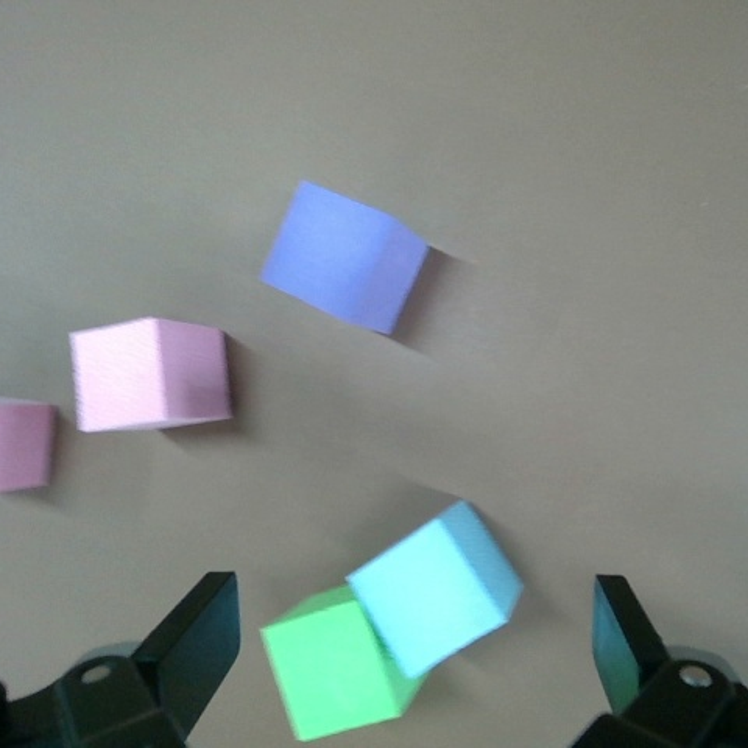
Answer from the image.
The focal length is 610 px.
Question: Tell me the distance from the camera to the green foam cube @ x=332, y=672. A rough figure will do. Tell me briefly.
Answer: Estimated at 31 cm.

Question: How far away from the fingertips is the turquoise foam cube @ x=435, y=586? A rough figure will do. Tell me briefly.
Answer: 14 cm away.

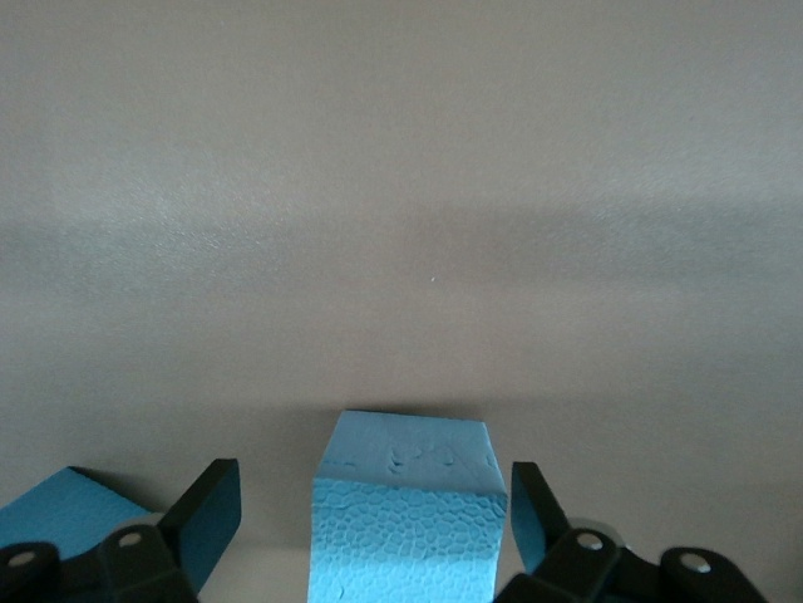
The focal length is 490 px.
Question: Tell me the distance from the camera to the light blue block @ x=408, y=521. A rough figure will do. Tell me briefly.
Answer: Estimated at 15 cm.

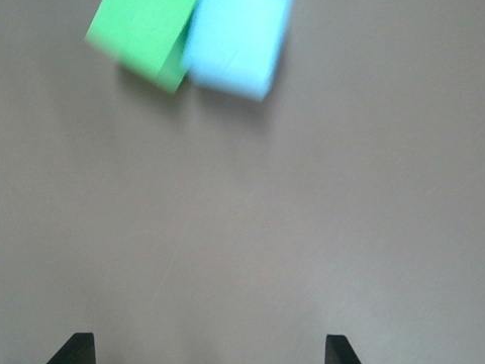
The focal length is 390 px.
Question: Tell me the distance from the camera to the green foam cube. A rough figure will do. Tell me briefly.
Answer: Estimated at 27 cm.

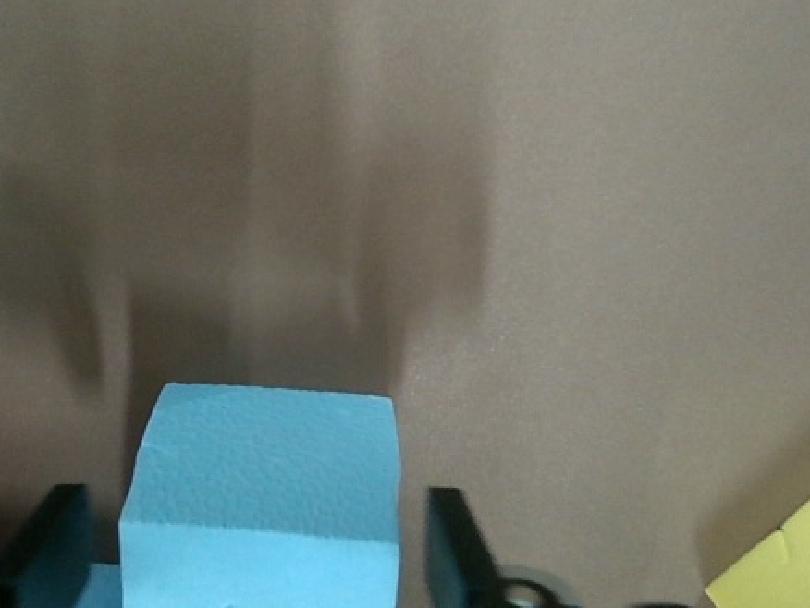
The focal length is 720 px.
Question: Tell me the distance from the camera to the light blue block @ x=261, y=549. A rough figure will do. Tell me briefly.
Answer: Estimated at 13 cm.

